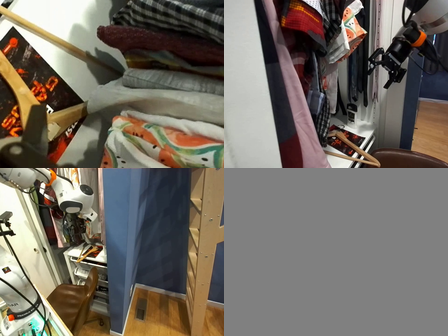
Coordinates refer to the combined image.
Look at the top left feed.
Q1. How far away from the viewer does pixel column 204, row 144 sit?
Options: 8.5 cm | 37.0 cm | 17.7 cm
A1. 37.0 cm

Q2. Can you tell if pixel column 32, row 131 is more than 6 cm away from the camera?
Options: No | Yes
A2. Yes

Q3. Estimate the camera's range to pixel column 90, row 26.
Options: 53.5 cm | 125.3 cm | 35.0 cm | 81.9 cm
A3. 53.5 cm

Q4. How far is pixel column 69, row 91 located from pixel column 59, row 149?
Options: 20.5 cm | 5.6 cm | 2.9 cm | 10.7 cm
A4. 10.7 cm

